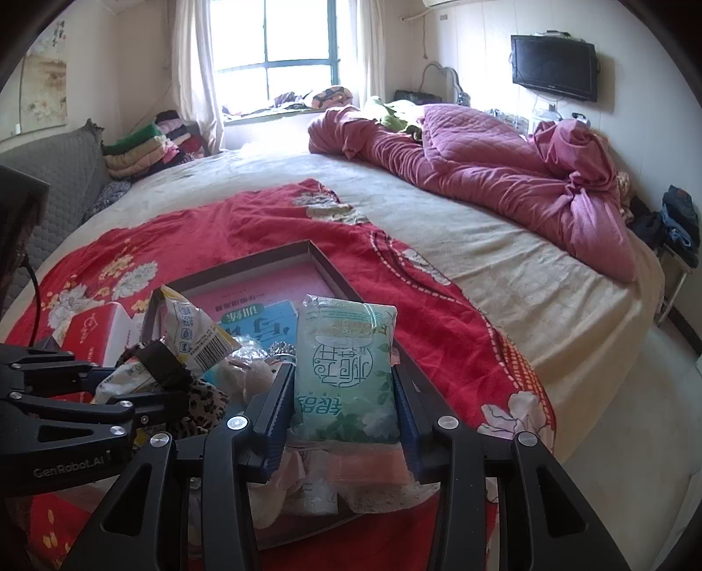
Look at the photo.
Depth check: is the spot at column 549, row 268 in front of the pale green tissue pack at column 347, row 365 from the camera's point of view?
no

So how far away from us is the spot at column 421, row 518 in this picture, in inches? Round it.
5 inches

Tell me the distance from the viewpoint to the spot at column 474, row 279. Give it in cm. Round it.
33 centimetres

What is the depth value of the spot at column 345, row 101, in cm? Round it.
246 centimetres

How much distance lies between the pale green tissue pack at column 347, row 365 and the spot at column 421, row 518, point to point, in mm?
128 millimetres

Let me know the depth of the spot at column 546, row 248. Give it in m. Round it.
0.40 metres

